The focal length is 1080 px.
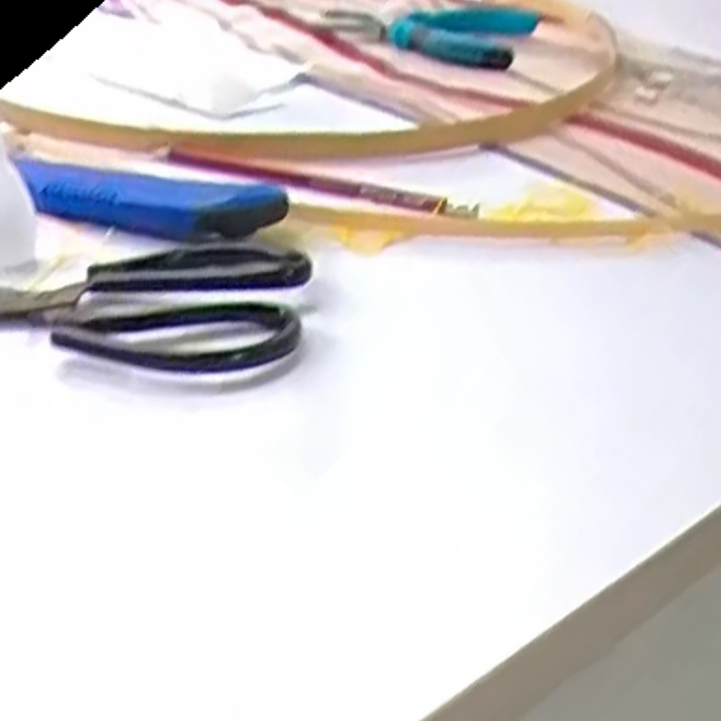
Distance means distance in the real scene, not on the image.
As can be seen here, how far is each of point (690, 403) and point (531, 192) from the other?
0.133m

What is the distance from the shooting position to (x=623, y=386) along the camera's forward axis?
1.831 ft

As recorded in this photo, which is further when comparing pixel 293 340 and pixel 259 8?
pixel 259 8

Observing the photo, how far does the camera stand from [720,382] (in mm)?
520

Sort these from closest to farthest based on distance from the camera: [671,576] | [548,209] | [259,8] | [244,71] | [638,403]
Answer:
[548,209]
[638,403]
[244,71]
[259,8]
[671,576]

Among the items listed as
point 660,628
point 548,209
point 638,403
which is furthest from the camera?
point 660,628

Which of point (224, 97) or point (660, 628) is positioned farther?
point (660, 628)

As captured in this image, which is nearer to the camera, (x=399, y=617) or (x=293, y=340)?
(x=293, y=340)

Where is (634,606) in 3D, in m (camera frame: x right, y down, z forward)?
(0.310, 0.279, 1.215)

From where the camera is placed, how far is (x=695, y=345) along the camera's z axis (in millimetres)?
512

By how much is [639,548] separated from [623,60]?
0.296 m

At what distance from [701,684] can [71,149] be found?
1052mm

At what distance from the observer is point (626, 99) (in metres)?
0.631

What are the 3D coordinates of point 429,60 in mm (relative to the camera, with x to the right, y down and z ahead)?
(42, -183, 671)

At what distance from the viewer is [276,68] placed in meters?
0.658

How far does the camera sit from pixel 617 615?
49.64 inches

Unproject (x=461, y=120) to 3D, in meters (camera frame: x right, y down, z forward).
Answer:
(0.055, -0.132, 0.603)

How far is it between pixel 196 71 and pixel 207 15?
0.117 m

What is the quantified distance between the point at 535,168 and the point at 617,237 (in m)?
0.085

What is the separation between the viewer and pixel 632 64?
677mm

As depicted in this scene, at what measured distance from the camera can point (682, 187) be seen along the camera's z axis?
52.2 cm

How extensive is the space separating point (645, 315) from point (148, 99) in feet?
0.996

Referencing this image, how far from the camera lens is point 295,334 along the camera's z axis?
390 millimetres
